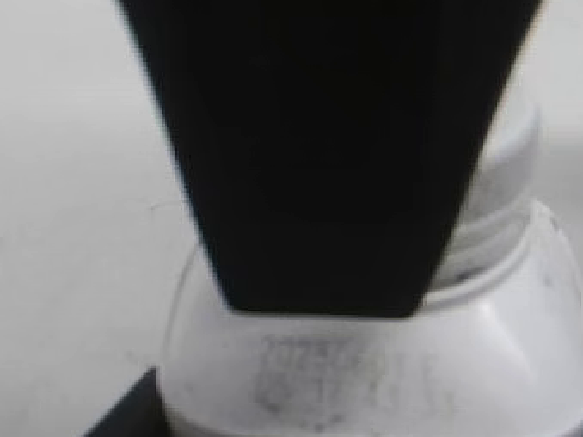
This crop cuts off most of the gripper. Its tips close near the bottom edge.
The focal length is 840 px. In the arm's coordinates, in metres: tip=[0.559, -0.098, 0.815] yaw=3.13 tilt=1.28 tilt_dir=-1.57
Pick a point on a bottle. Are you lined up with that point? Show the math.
Bottle: at (375, 436)
Where the gripper would land if it went straight down: (377, 431)
Error right in the picture ≈ 0.000 m
Error up in the picture ≈ -0.015 m
Picture right, in the arm's axes = (cos(yaw), sin(yaw)) = (cos(3.13), sin(3.13)) = (-1.000, 0.012)
Picture up, in the arm's axes = (-sin(yaw), cos(yaw)) = (-0.012, -1.000)
Move = error right · picture right + error up · picture up = 0.000 · (-1.000, 0.012) + (-0.015) · (-0.012, -1.000) = (0.000, 0.015) m
New position = tip + move = (0.559, -0.098) + (0.000, 0.015) = (0.559, -0.083) m
Length of the move = √(0.000² + 0.015²) = 0.015 m
Lined up (within 0.02 m)? 0.015 < 0.02, so yes
